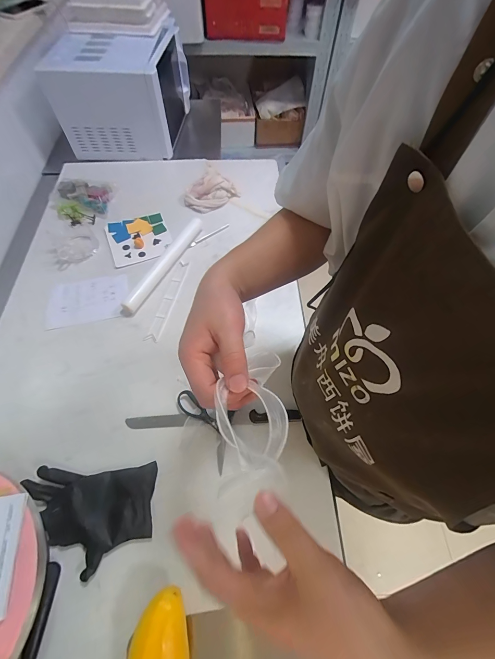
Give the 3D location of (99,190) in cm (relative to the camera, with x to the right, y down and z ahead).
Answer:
(-45.7, -43.0, 90.9)

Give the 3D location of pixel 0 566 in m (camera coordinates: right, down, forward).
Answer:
(-0.304, 0.292, 0.363)

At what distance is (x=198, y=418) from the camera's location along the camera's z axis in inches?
23.20

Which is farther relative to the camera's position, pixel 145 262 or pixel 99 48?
pixel 99 48

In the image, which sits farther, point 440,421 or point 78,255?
point 78,255

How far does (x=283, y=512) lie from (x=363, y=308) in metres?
0.18

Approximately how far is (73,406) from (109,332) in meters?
0.18

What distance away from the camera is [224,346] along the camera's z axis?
0.27 metres

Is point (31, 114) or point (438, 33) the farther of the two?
point (31, 114)

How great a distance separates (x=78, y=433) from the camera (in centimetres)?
57.8

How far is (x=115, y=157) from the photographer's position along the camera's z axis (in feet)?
3.30

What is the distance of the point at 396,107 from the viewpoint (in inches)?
8.45

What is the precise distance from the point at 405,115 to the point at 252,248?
192 mm

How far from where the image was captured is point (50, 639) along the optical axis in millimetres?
437

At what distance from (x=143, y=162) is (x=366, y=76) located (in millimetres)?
992

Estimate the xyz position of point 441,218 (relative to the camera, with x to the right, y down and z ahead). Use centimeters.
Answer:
(13.0, -7.4, 19.7)

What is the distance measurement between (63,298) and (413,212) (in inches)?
31.14

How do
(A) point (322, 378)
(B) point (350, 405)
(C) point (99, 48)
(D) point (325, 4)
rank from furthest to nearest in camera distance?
(D) point (325, 4), (C) point (99, 48), (A) point (322, 378), (B) point (350, 405)

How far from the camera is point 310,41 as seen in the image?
1.58 m

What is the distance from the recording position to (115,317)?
2.371 feet

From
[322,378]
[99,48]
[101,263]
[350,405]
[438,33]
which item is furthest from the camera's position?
[99,48]

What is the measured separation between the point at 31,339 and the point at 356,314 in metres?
0.72

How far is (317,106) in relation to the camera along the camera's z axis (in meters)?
1.78
